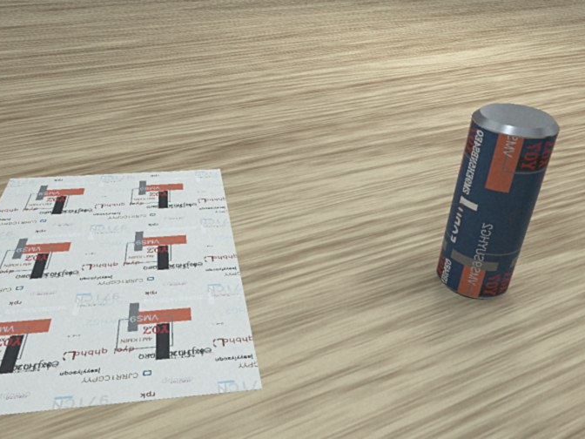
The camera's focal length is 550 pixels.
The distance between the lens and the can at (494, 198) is 369 millimeters.
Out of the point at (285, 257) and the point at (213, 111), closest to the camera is the point at (285, 257).
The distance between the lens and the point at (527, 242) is 487 millimeters.
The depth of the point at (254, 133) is 663 millimeters.
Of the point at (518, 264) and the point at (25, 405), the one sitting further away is the point at (518, 264).
